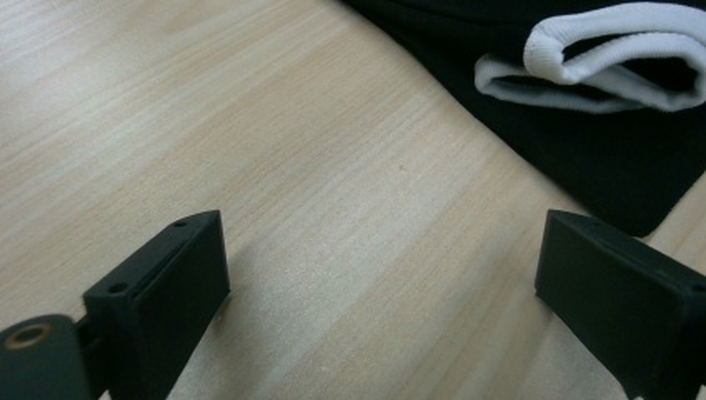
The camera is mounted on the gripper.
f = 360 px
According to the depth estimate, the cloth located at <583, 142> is 12.4 centimetres from the camera.
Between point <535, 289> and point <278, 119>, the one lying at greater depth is point <278, 119>.
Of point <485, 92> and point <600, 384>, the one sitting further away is point <485, 92>.
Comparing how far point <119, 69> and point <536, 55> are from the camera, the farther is point <119, 69>.
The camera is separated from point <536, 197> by 11.9 centimetres.
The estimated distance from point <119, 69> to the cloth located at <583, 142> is 17.9 centimetres.
